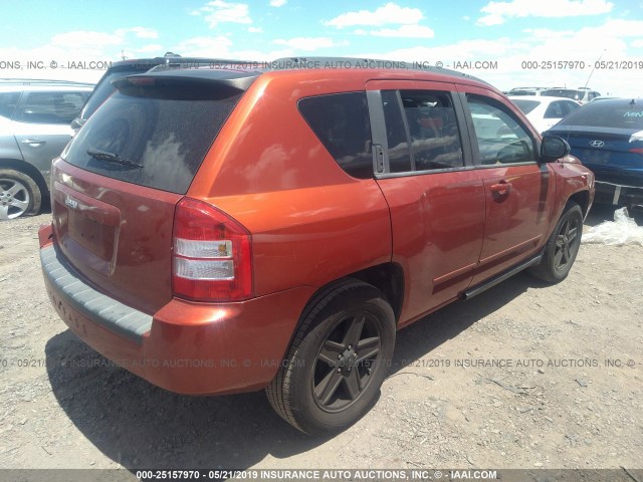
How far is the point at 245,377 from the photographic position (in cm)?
201

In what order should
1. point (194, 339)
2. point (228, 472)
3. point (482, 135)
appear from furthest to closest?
point (482, 135), point (228, 472), point (194, 339)

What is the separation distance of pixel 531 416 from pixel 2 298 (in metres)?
3.96

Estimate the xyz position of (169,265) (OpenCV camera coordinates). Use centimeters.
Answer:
(-62, 10, 191)

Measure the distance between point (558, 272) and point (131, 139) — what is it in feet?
12.9

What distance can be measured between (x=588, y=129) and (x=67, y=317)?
690 centimetres

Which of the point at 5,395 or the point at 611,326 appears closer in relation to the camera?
the point at 5,395

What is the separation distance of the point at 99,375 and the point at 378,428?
171 cm

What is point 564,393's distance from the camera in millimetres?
2889

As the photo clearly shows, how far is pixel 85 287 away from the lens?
2.31m

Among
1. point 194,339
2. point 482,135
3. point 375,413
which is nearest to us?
point 194,339

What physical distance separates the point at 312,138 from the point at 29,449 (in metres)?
2.06

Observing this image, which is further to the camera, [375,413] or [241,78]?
[375,413]

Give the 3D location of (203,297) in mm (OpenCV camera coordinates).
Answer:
(-467, 225, 1863)

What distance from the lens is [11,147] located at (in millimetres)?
6027

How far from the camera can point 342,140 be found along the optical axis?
228 cm

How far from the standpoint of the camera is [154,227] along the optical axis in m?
1.93

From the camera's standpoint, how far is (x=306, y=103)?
7.08ft

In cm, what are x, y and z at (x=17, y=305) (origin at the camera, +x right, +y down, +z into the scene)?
(-238, 51, 368)

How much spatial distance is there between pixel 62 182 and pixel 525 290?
385 cm

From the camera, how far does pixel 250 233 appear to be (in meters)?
1.84

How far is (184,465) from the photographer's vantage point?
228 cm

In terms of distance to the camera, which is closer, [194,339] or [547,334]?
[194,339]
